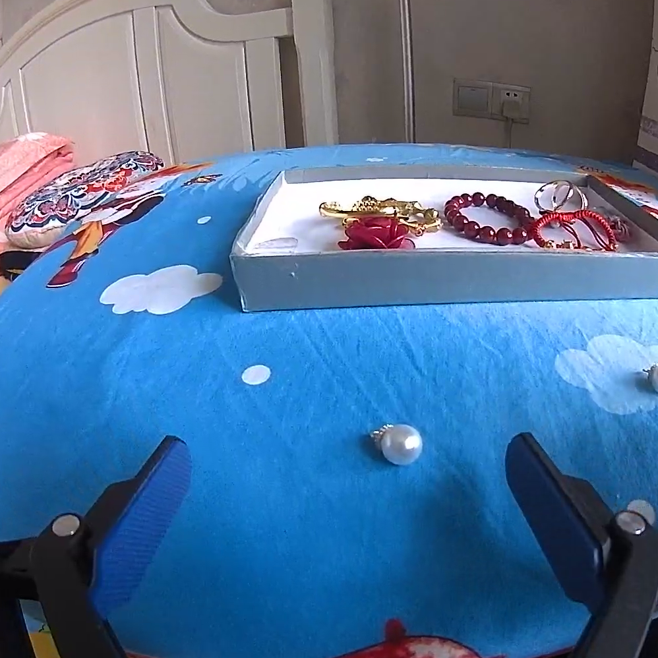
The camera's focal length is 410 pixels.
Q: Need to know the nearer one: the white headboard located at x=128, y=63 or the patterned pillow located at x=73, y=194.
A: patterned pillow
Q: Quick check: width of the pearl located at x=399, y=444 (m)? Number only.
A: 0.014
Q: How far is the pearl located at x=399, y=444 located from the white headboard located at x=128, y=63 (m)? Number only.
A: 1.153
